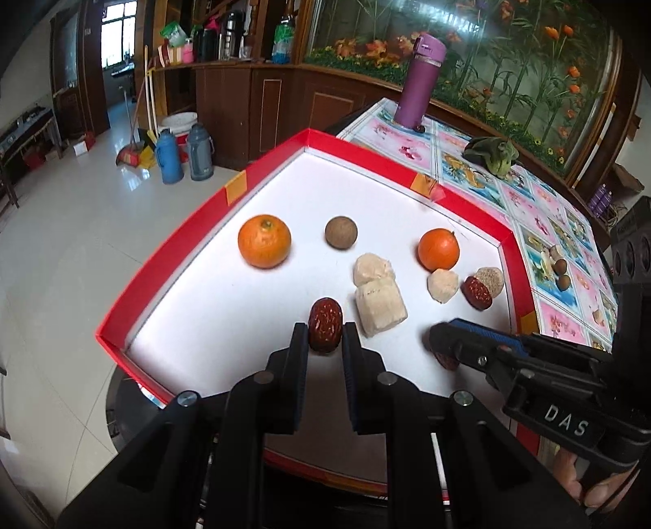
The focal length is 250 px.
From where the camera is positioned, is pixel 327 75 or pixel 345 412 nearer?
pixel 345 412

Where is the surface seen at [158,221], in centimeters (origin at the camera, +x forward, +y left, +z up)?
(111.0, 87.7, 25.2)

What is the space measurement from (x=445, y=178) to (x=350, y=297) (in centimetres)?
27.2

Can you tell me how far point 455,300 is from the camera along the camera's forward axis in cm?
16.7

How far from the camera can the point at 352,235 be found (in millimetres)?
161

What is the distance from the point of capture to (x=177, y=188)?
50.72 inches

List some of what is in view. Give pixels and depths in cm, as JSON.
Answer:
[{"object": "red-rimmed white tray", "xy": [171, 252], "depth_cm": 12.1}, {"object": "red date", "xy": [476, 292], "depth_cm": 16.2}, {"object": "purple bottle", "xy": [419, 81], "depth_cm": 35.9}, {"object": "brown longan", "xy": [341, 232], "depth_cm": 15.8}, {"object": "green vegetable", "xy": [494, 155], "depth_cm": 36.4}]

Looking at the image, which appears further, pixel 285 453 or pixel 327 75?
pixel 327 75

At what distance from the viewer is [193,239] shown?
0.449ft

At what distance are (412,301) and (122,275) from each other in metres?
1.220

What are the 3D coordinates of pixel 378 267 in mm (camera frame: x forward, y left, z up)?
(145, -33, 1)

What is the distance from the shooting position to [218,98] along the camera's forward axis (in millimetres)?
1087

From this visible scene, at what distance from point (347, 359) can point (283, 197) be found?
0.467 feet

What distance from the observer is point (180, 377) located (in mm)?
102

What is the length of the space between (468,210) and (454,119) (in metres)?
1.117

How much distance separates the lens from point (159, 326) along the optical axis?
113 millimetres

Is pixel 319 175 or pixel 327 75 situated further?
pixel 327 75

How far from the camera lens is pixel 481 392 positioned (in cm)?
12.5
